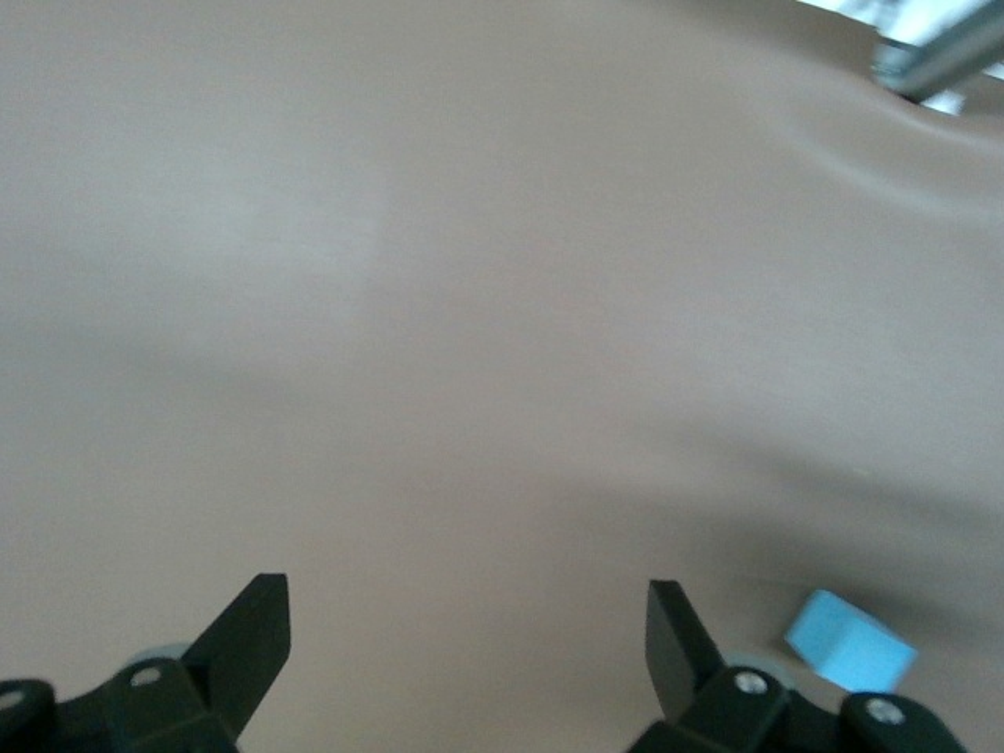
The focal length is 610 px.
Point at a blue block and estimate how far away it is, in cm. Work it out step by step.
Pixel: (847, 639)
Edge pixels: (829, 681), (869, 615)
Span in pixels = sqrt((869 - 829)**2 + (681 - 615)**2) = 77 px
True span ~ 6.6 cm
Depth = focal length * true span / span in pixels = 610 * 6.6 / 77 = 52.3 cm
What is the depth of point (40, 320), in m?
0.552
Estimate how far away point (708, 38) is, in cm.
52.3
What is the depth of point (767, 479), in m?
0.559
